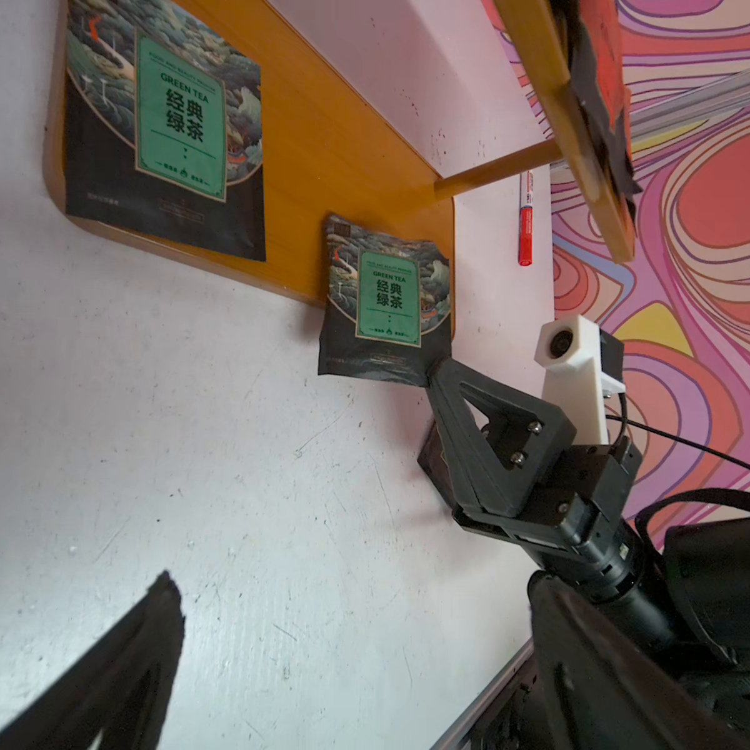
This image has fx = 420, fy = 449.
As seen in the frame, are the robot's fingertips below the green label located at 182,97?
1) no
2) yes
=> 2) yes
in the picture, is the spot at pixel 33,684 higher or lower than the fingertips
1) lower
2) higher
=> 1) lower
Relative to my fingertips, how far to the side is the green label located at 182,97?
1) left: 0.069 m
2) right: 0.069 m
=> 1) left: 0.069 m
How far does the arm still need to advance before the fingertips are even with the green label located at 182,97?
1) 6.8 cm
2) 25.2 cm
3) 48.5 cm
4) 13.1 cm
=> 4) 13.1 cm
